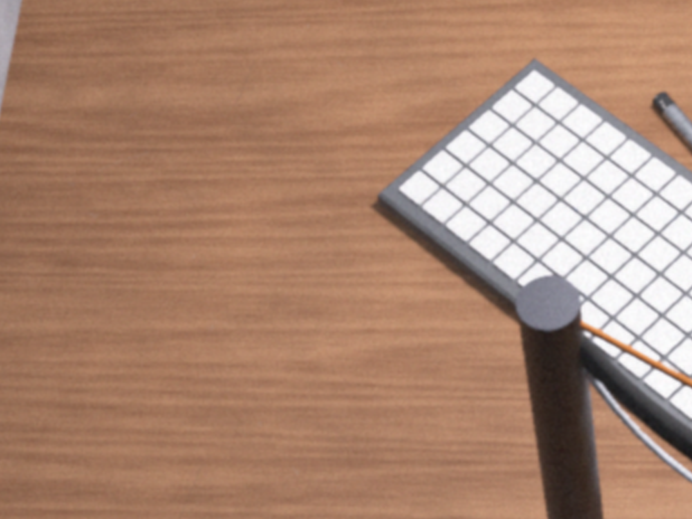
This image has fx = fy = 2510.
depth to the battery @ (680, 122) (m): 1.44
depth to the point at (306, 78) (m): 1.51
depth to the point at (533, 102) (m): 1.46
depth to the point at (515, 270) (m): 1.39
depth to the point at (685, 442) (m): 1.11
